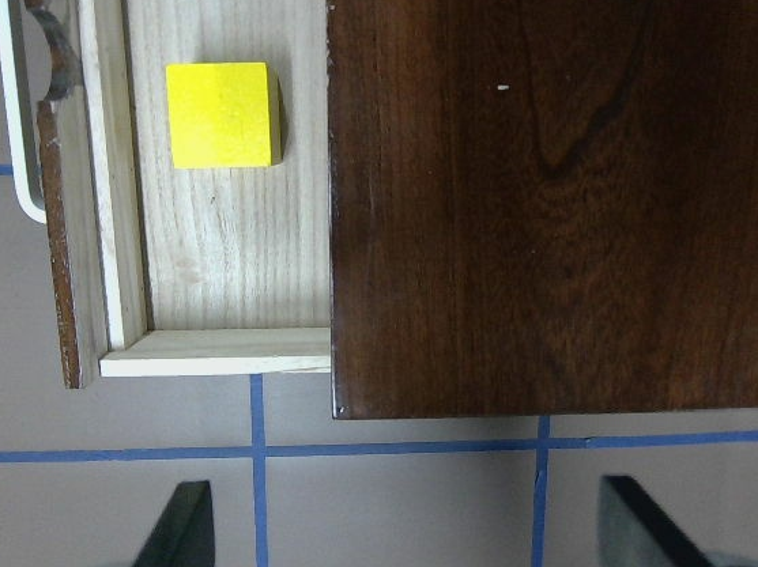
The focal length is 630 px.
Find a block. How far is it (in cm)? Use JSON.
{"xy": [222, 104], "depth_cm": 30.6}
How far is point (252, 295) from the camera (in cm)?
37.6
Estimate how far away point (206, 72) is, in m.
0.30
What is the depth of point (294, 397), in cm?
52.0
